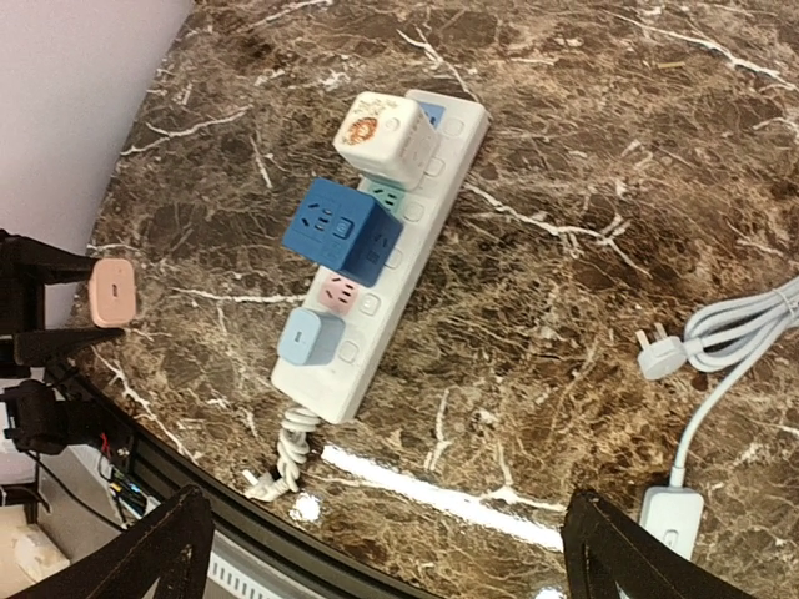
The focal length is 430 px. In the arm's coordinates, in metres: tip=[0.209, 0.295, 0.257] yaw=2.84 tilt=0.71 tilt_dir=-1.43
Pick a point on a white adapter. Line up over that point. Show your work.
White adapter: at (672, 511)
Where the gripper would land: (499, 421)
Offset right in the image ≈ 0.136 m
Offset up in the image ≈ -0.072 m
Image right, in the arm's axes = (cos(yaw), sin(yaw)) = (cos(2.84), sin(2.84)) = (-0.955, 0.297)
Image up, in the arm's axes = (-sin(yaw), cos(yaw)) = (-0.297, -0.955)
Move = offset right * image right + offset up * image up = 0.136 * (-0.955, 0.297) + (-0.072) * (-0.297, -0.955) = (-0.108, 0.109) m
Goal = tip + move = (0.209, 0.295) + (-0.108, 0.109) = (0.101, 0.404) m
Length of the move = sqrt((-0.108)^2 + 0.109^2) = 0.153 m
Lined up to begin with (within 0.02 m)? 0.153 >= 0.02, so no
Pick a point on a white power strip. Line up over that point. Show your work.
White power strip: at (331, 389)
Where the gripper would land: (499, 421)
Offset right in the image ≈ -0.132 m
Offset up in the image ≈ 0.027 m
Image right, in the arm's axes = (cos(yaw), sin(yaw)) = (cos(2.84), sin(2.84)) = (-0.955, 0.297)
Image up, in the arm's axes = (-sin(yaw), cos(yaw)) = (-0.297, -0.955)
Move = offset right * image right + offset up * image up = -0.132 * (-0.955, 0.297) + 0.027 * (-0.297, -0.955) = (0.118, -0.065) m
Goal = tip + move = (0.209, 0.295) + (0.118, -0.065) = (0.327, 0.230) m
Length of the move = sqrt(0.118^2 + (-0.065)^2) = 0.135 m
Lined up to begin with (within 0.02 m)? 0.135 >= 0.02, so no
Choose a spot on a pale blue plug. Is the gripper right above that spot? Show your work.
Pale blue plug: at (312, 333)
Where the gripper would land: (499, 421)
Offset right in the image ≈ -0.125 m
Offset up in the image ≈ 0.068 m
Image right, in the arm's axes = (cos(yaw), sin(yaw)) = (cos(2.84), sin(2.84)) = (-0.955, 0.297)
Image up, in the arm's axes = (-sin(yaw), cos(yaw)) = (-0.297, -0.955)
Move = offset right * image right + offset up * image up = -0.125 * (-0.955, 0.297) + 0.068 * (-0.297, -0.955) = (0.099, -0.102) m
Goal = tip + move = (0.209, 0.295) + (0.099, -0.102) = (0.308, 0.193) m
Length of the move = sqrt(0.099^2 + (-0.102)^2) = 0.142 m
Lined up (within 0.02 m)? 0.142 >= 0.02, so no
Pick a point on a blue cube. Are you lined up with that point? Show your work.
Blue cube: at (342, 230)
Where the gripper would land: (499, 421)
Offset right in the image ≈ -0.091 m
Offset up in the image ≈ 0.137 m
Image right, in the arm's axes = (cos(yaw), sin(yaw)) = (cos(2.84), sin(2.84)) = (-0.955, 0.297)
Image up, in the arm's axes = (-sin(yaw), cos(yaw)) = (-0.297, -0.955)
Move = offset right * image right + offset up * image up = -0.091 * (-0.955, 0.297) + 0.137 * (-0.297, -0.955) = (0.046, -0.158) m
Goal = tip + move = (0.209, 0.295) + (0.046, -0.158) = (0.255, 0.137) m
Length of the move = sqrt(0.046^2 + (-0.158)^2) = 0.165 m
Lined up (within 0.02 m)? 0.165 >= 0.02, so no
